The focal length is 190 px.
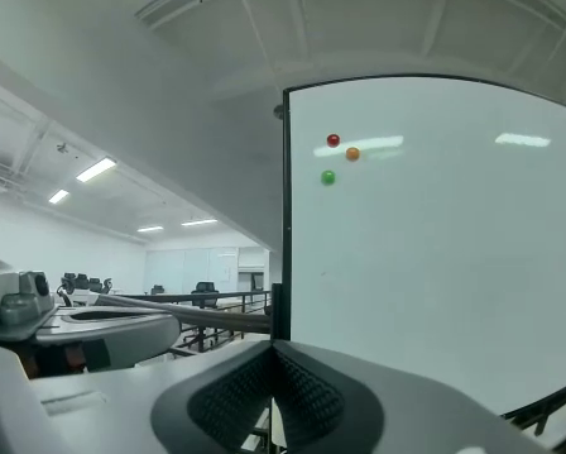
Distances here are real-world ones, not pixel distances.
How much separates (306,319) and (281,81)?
8.386 feet

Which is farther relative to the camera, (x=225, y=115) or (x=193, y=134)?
(x=225, y=115)

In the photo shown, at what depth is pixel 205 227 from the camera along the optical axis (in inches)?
193.17

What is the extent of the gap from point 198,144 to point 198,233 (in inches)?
125.55

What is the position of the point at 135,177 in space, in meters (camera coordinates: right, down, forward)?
(-2.865, -1.028, 3.192)

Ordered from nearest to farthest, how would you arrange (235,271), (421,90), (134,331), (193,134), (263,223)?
(134,331)
(421,90)
(193,134)
(263,223)
(235,271)

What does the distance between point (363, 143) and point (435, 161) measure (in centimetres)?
16.5

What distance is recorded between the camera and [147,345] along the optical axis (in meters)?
0.10

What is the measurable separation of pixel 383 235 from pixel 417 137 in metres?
0.26

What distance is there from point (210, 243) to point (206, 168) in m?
2.80

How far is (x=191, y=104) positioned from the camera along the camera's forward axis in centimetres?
195.3

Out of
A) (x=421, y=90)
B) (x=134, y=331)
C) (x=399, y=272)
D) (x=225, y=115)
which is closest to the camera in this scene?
(x=134, y=331)

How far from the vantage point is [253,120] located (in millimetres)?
2514

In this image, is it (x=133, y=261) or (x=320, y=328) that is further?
(x=133, y=261)

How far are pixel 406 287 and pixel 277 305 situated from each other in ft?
0.81

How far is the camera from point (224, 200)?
2.74 metres

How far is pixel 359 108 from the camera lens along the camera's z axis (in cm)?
44.0

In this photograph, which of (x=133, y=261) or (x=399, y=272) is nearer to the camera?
(x=399, y=272)

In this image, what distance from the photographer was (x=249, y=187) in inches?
129.57

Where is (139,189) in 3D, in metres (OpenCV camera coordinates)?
(-3.038, -0.871, 3.520)

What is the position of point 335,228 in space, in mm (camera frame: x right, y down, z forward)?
(104, 2, 373)

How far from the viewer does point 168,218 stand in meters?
4.66

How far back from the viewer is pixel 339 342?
308 mm
